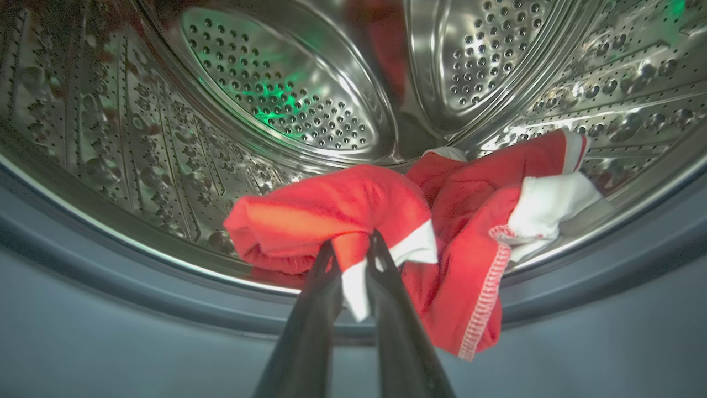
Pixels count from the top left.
1. 400 millimetres — is point x=230, y=352 closer than that to the camera?
[a] No
[b] Yes
[b]
2. Depth reading at point x=105, y=364?
[a] 58 millimetres
[b] 123 millimetres
[c] 27 millimetres
[d] 262 millimetres
[b]
3. How far into the scene is point x=116, y=283, counting from the camera?
[a] 271 millimetres
[b] 149 millimetres
[b]
4. From the camera, how far is point x=114, y=333?
[a] 18 millimetres
[b] 36 millimetres
[c] 69 millimetres
[d] 134 millimetres
[d]
5. What is the distance between the camera and point x=125, y=310?
[a] 144 millimetres
[b] 598 millimetres
[c] 372 millimetres
[d] 232 millimetres
[a]
6. i need the depth for point x=234, y=306
[a] 96 millimetres
[b] 176 millimetres
[b]
7. is point x=80, y=271 further away than 95 millimetres from cam
[a] Yes
[b] No
[a]
8. I'd like to know the distance between point x=125, y=310 and point x=105, y=364.
[a] 16 millimetres
[b] 29 millimetres
[b]
